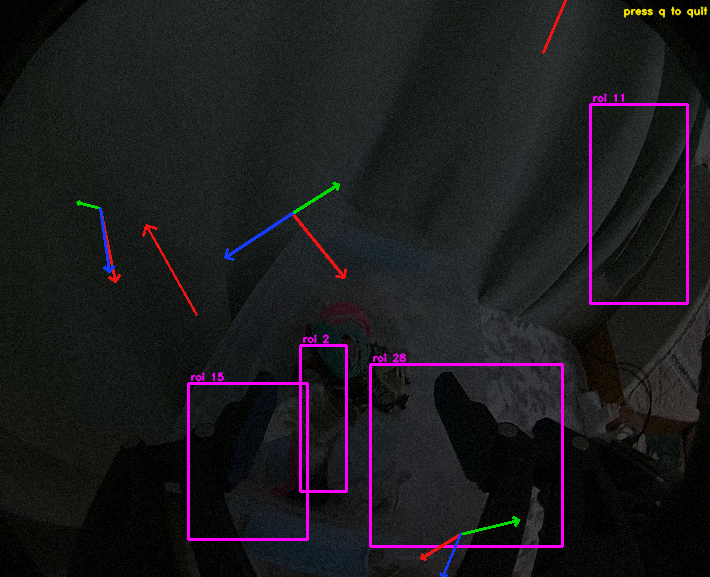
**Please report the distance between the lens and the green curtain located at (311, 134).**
Roughly 10.9 in

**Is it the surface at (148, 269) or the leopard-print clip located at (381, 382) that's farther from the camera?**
The leopard-print clip located at (381, 382)

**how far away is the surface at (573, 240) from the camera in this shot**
Roughly 12.6 in

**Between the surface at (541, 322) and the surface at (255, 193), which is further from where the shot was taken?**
The surface at (541, 322)

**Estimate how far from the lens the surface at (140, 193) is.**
Roughly 5.7 in

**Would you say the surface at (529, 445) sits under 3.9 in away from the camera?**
Yes

